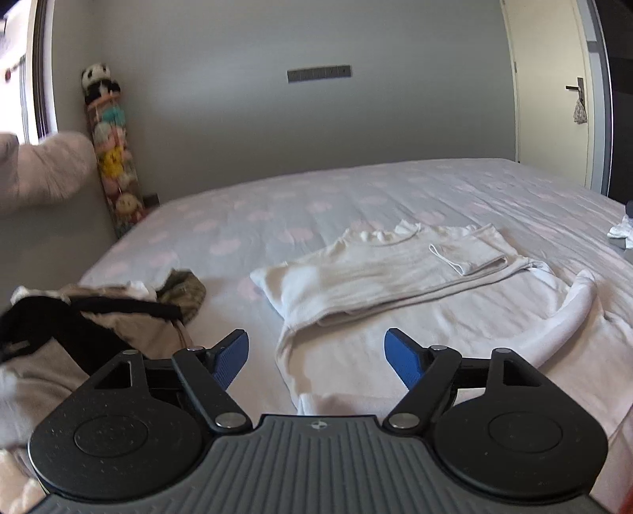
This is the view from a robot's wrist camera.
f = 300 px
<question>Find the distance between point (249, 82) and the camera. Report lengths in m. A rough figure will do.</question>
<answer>1.7</answer>
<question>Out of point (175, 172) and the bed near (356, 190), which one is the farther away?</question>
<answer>point (175, 172)</answer>
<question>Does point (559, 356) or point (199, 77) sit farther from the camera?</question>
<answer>point (199, 77)</answer>
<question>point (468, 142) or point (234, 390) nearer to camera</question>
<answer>point (234, 390)</answer>
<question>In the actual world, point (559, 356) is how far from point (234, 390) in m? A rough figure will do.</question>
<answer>0.4</answer>
